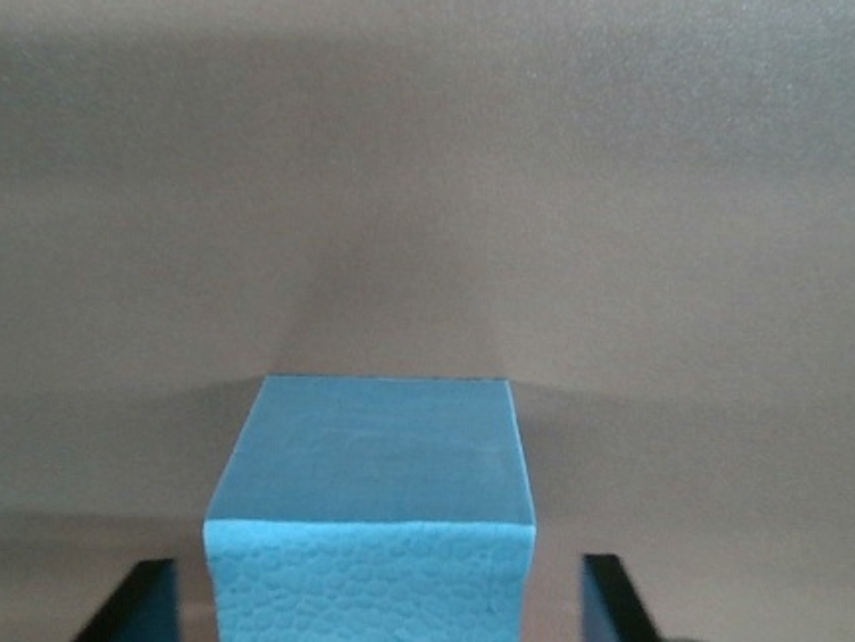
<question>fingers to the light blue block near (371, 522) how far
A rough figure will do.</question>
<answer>4 centimetres</answer>
